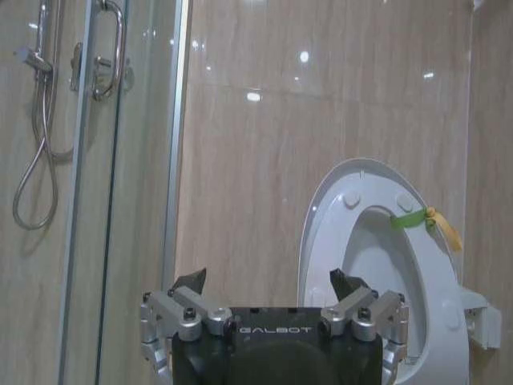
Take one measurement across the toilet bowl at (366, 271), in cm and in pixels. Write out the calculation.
Real size ≈ 35.8 cm
Edges: (299, 271), (453, 271)
Size in the image = 453 − 299 = 154 px
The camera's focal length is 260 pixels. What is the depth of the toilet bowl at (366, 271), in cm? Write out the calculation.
Distance = focal length × real size ÷ size in the image = 260 × 35.8 ÷ 154 = 60.4 cm
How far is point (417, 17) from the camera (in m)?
0.97
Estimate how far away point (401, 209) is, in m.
0.62
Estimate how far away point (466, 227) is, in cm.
94.4
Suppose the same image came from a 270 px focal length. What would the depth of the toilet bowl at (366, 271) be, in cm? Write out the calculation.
Distance = focal length × real size ÷ size in the image = 270 × 35.8 ÷ 154 = 62.8 cm
